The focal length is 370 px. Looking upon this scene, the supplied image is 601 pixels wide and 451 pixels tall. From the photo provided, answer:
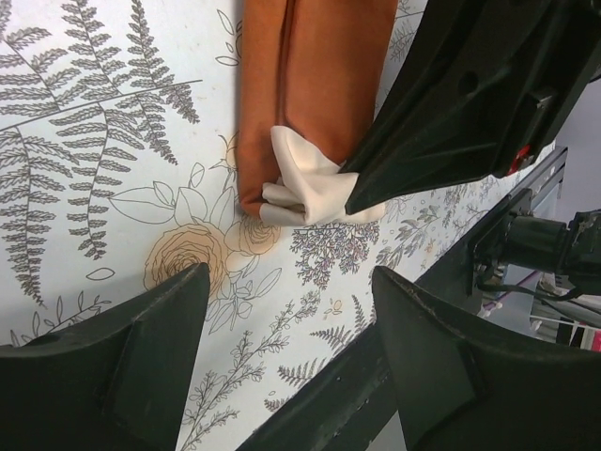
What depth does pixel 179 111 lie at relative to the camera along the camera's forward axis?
0.466 ft

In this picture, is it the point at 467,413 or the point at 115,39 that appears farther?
the point at 115,39

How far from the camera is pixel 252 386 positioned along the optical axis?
0.201m

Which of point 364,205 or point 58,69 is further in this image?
point 364,205

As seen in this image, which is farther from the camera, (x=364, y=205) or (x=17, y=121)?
(x=364, y=205)

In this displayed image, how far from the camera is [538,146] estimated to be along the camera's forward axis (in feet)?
0.579

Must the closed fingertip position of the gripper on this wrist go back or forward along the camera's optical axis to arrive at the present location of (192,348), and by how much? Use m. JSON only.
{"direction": "back", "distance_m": 0.025}

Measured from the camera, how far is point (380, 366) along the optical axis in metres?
0.305

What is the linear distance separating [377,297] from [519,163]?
0.362 ft

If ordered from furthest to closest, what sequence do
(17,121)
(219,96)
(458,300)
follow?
(458,300) > (219,96) > (17,121)

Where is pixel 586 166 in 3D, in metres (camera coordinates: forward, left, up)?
(0.613, -0.494, 0.105)

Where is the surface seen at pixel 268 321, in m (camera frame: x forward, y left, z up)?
(0.200, 0.014, -0.050)

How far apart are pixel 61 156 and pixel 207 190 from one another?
0.182 feet

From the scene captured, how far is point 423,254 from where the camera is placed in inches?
12.56

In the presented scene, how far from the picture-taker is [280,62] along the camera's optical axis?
0.535 feet

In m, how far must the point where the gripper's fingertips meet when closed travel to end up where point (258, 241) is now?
0.040

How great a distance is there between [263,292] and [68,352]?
135 millimetres

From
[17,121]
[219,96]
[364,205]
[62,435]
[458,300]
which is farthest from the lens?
[458,300]

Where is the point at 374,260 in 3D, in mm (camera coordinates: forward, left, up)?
(264, -58, -23)

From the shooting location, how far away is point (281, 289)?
20.2 cm

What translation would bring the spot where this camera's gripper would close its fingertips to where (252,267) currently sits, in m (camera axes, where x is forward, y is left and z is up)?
(0.035, 0.019, -0.001)

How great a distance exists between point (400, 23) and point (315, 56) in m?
0.096

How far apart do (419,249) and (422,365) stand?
232 mm

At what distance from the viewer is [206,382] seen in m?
0.178

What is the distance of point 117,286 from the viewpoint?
5.46 inches

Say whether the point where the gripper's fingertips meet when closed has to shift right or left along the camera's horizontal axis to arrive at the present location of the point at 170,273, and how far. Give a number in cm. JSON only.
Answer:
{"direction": "left", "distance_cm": 5.0}

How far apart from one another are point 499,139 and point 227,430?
0.660 feet
